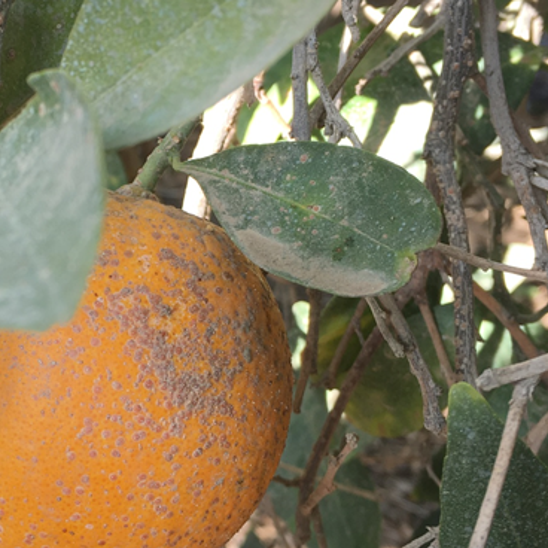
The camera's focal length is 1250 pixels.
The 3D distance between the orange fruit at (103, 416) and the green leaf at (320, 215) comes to 5.6 cm.
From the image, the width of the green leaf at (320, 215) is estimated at 2.6 cm.
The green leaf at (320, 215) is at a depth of 23.3 cm.
